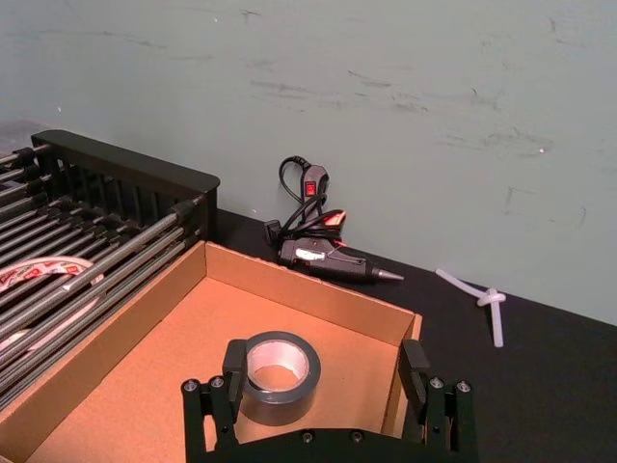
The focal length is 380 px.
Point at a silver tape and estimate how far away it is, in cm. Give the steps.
Position in the image: (275, 407)
Opposite edges: (277, 425), (286, 332)
Size in the image = √((286 − 277)² + (425 − 332)²) = 93 px
Actual size ≈ 6.2 cm
Depth = focal length × actual size ÷ size in the image = 380 × 6.2 ÷ 93 = 25.3 cm
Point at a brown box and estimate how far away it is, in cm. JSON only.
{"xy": [101, 405], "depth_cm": 24.5}
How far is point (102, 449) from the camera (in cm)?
22.4
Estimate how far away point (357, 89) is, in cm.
34.2
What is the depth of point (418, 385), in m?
0.158
